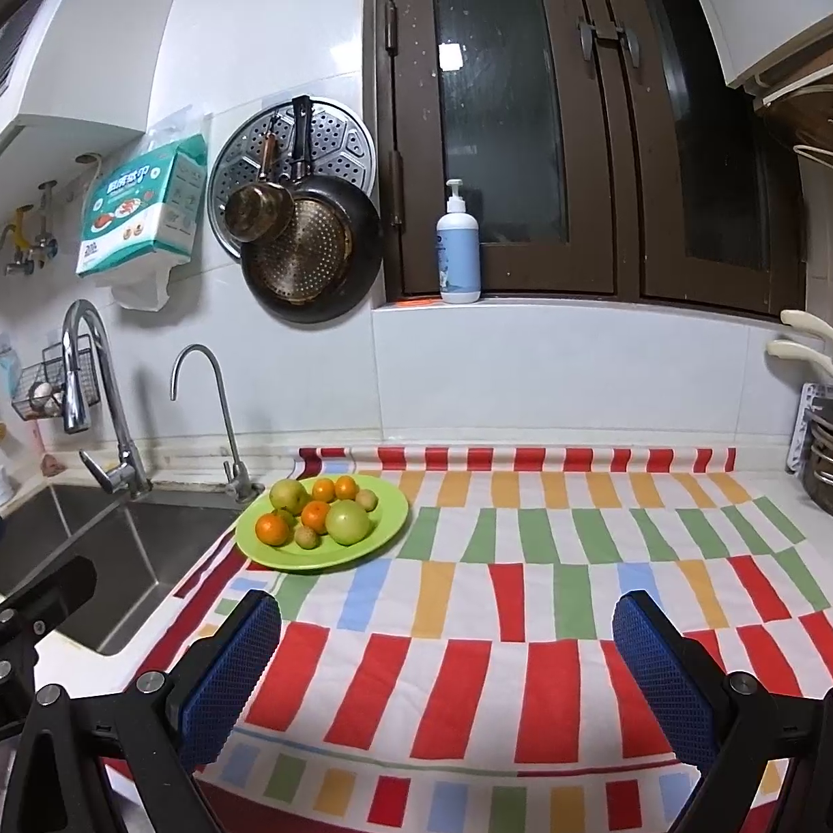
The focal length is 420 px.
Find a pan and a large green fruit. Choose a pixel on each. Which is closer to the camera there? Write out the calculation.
Pan: at (321, 266), depth ≈ 51.2 cm
Large green fruit: at (347, 522), depth ≈ 45.1 cm
Compare the depths: 45.1 < 51.2
Closer to the camera: large green fruit
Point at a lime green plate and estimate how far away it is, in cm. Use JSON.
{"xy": [389, 516], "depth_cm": 50.3}
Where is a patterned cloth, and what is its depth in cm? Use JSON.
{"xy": [446, 718], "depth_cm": 26.6}
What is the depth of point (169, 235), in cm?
45.7
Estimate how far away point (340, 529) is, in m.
0.45
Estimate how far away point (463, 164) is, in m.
0.53
